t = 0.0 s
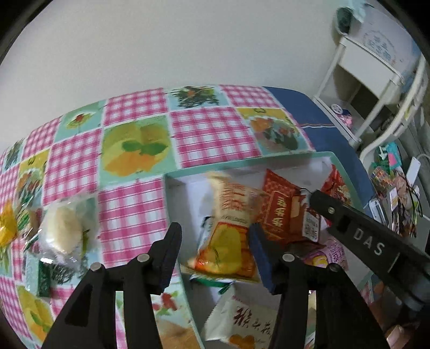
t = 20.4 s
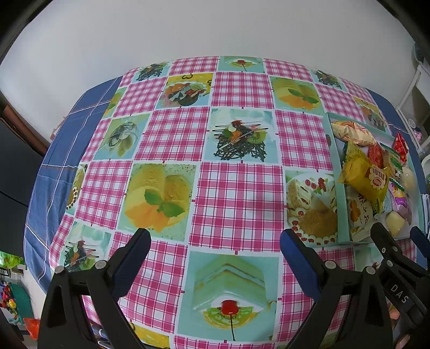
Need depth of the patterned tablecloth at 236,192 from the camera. 22.7 cm
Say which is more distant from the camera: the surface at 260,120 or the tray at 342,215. The surface at 260,120
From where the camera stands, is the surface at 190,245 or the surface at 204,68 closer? The surface at 190,245
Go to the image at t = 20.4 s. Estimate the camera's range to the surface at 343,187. 18.0 cm
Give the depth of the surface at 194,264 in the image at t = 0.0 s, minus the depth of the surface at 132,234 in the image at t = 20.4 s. -10.3 cm
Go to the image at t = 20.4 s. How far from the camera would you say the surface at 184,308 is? 16.4 cm
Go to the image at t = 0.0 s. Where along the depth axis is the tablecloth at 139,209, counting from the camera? 18.5 cm
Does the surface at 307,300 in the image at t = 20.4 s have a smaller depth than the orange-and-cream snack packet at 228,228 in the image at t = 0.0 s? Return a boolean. False
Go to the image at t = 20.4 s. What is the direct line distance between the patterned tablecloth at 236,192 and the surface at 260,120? 14.6 cm
